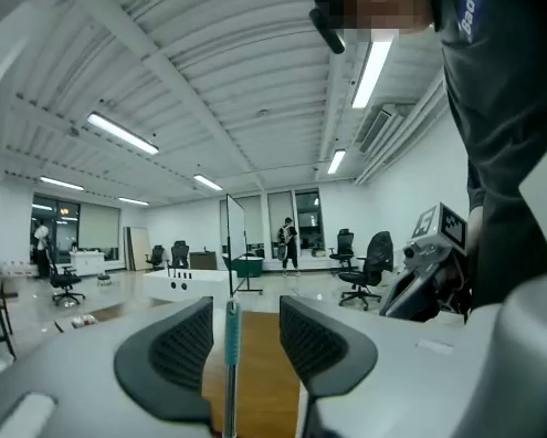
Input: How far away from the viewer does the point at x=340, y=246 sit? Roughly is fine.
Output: 4.4 m
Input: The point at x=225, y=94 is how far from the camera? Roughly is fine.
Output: 1.8 m
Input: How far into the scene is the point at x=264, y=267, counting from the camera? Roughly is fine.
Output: 5.0 m
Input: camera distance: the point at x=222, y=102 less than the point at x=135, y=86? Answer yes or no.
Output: No
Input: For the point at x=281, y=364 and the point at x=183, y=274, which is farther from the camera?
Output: The point at x=183, y=274
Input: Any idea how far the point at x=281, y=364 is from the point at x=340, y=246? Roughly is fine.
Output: 4.4 m
